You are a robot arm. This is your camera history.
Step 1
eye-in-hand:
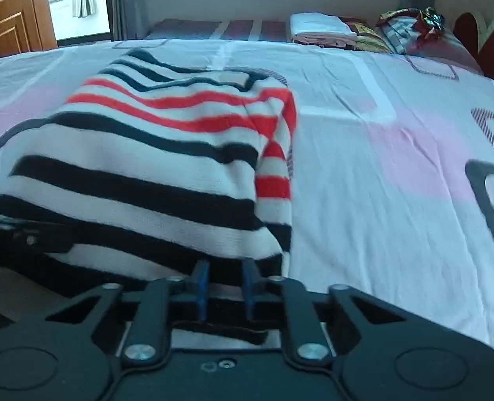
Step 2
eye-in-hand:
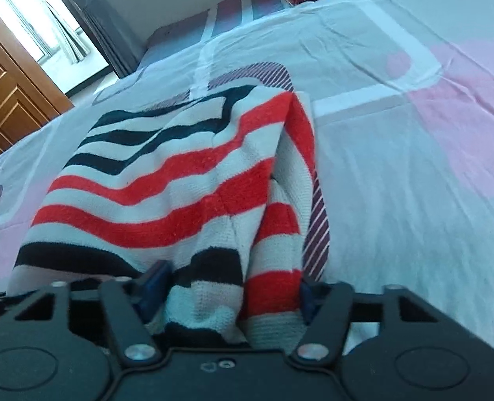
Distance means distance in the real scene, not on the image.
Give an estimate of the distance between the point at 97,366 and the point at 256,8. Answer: 1516 mm
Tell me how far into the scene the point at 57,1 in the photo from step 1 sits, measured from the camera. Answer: 2574 mm
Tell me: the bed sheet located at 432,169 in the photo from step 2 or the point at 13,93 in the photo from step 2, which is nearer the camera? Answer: the bed sheet located at 432,169 in the photo from step 2
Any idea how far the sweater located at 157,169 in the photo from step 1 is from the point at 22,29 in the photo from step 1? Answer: 2401 mm
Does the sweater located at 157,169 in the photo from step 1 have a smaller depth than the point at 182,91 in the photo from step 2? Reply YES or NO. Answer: YES
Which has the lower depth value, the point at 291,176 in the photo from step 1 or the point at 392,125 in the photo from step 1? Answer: the point at 291,176 in the photo from step 1
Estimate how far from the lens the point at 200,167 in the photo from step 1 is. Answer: 182 mm
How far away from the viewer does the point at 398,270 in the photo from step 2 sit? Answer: 136 mm
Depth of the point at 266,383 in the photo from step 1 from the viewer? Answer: 50 mm
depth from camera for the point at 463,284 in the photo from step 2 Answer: 116 mm
